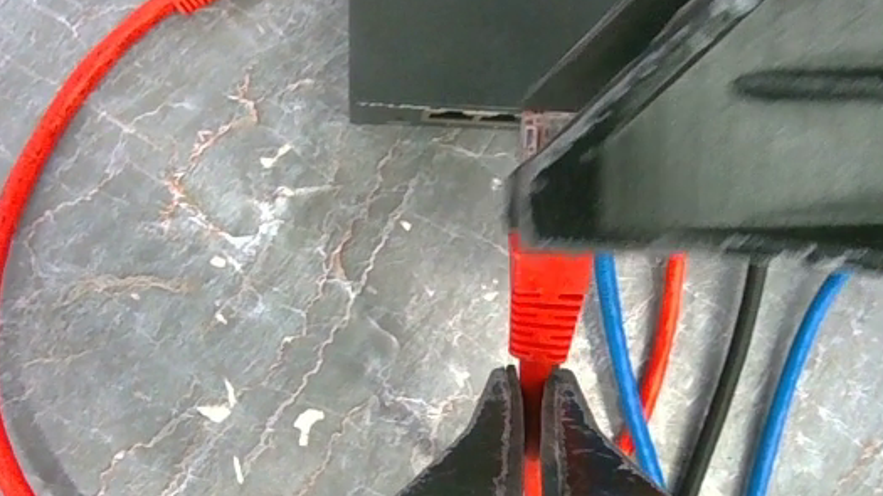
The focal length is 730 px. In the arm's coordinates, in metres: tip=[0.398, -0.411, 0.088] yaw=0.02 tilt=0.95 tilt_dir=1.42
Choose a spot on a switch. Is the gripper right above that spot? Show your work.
Switch: pixel (478, 9)
Spot straight below the gripper: (481, 369)
Error right in the picture ≈ -0.005 m
Error up in the picture ≈ 0.099 m
Picture right, in the arm's axes = (cos(yaw), sin(yaw)) = (cos(0.02), sin(0.02)) = (1.000, 0.020)
Picture up, in the arm's axes = (-sin(yaw), cos(yaw)) = (-0.020, 1.000)
Move = error right · picture right + error up · picture up = -0.005 · (1.000, 0.020) + 0.099 · (-0.020, 1.000) = (-0.007, 0.099) m
Target = tip + move = (0.398, -0.411) + (-0.007, 0.099) = (0.391, -0.312) m
Distance to move = √((-0.007)² + 0.099²) = 0.099 m
Lined up (within 0.02 m)? 0.099 ≥ 0.02, so no
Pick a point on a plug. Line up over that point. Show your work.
Plug: pixel (549, 300)
Spot straight below the gripper: (481, 369)
Error right in the picture ≈ -0.004 m
Error up in the picture ≈ 0.016 m
Picture right, in the arm's axes = (cos(yaw), sin(yaw)) = (cos(0.02), sin(0.02)) = (1.000, 0.020)
Picture up, in the arm's axes = (-sin(yaw), cos(yaw)) = (-0.020, 1.000)
Move = error right · picture right + error up · picture up = -0.004 · (1.000, 0.020) + 0.016 · (-0.020, 1.000) = (-0.004, 0.016) m
Target = tip + move = (0.398, -0.411) + (-0.004, 0.016) = (0.394, -0.395) m
Distance to move = √((-0.004)² + 0.016²) = 0.016 m
Lined up to begin with (within 0.02 m)? 0.016 < 0.02, so yes
